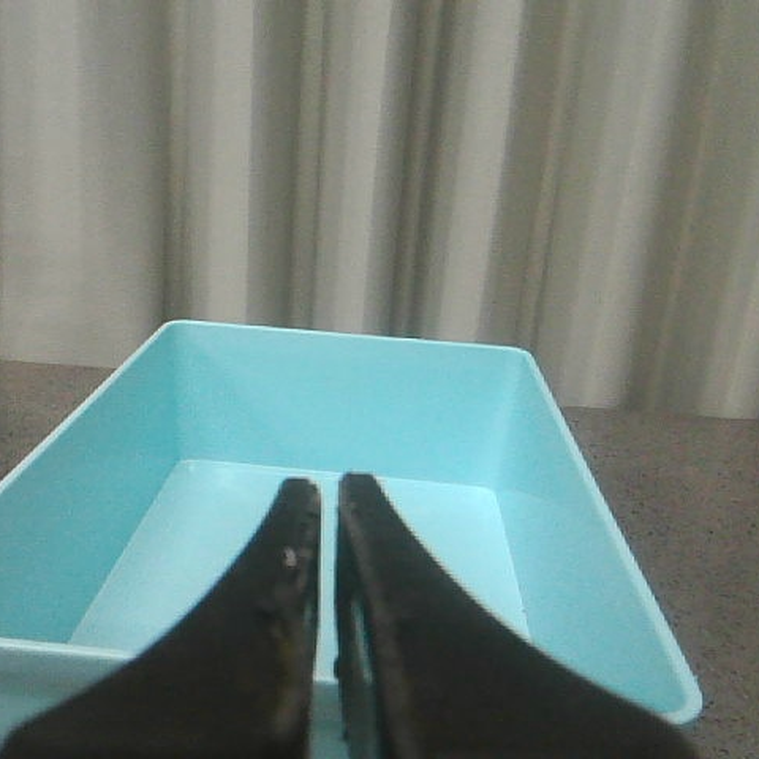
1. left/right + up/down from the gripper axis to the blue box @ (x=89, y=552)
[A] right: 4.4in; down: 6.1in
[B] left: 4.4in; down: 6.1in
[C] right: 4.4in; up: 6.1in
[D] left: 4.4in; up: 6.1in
B
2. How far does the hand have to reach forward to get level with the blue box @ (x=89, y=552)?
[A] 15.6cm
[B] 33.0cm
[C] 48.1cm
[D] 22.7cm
D
